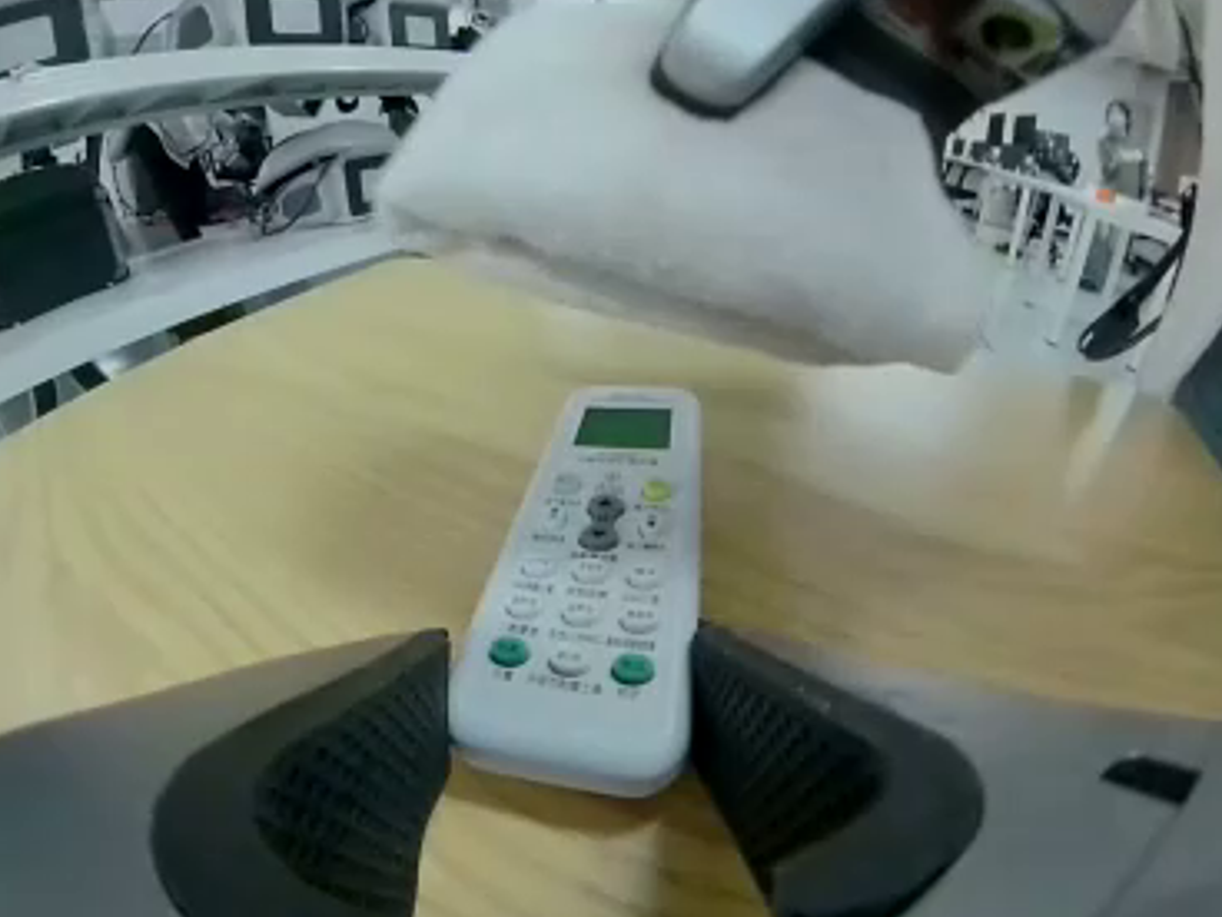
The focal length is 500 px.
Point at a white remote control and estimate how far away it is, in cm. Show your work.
Location: (582, 583)
Edge pixels: (491, 579), (699, 596)
Size in the image = sqrt((699 - 491)**2 + (596 - 579)**2) = 209 px
Actual size ~ 4.4 cm
Depth = focal length * actual size / size in the image = 500 * 4.4 / 209 = 10.5 cm
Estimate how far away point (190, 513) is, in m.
0.163
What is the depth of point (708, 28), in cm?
9.9
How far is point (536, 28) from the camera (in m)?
0.120
